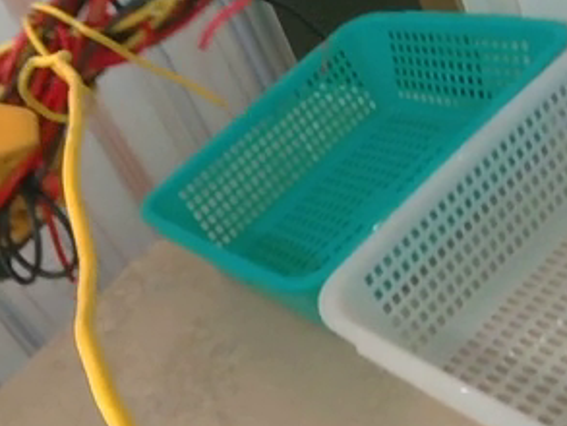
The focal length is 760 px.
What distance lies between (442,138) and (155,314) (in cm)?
34.5

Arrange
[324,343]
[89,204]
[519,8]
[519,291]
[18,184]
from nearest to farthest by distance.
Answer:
[18,184]
[519,291]
[324,343]
[519,8]
[89,204]

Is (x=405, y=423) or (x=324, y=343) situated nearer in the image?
(x=405, y=423)

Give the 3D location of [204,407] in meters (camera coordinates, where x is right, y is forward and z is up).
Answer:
(-0.070, 0.663, -0.170)

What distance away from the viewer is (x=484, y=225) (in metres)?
0.627

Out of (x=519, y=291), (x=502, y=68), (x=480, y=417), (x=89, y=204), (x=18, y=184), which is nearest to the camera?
(x=18, y=184)

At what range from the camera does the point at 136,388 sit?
2.343 feet

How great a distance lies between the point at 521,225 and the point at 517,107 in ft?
0.305

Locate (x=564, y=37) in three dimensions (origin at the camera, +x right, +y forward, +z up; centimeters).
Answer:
(23.0, 68.6, 14.6)

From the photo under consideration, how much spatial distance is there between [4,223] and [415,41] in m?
0.610

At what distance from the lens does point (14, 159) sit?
27.9 cm

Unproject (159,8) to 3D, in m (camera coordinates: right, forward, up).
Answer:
(-0.050, 0.305, 0.083)

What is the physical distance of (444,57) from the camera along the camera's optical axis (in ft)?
2.669

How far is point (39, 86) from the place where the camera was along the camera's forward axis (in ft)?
0.956

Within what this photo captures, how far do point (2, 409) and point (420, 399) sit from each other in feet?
1.427

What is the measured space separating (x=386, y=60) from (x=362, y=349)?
17.52 inches

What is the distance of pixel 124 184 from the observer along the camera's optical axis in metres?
0.929

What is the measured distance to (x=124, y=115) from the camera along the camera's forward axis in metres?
0.909

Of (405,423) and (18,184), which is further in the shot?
(405,423)

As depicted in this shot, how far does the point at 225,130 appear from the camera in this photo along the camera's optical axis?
80.0cm

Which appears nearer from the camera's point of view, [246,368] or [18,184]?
[18,184]

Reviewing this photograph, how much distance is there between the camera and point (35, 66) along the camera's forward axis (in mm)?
290

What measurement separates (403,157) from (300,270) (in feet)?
0.551
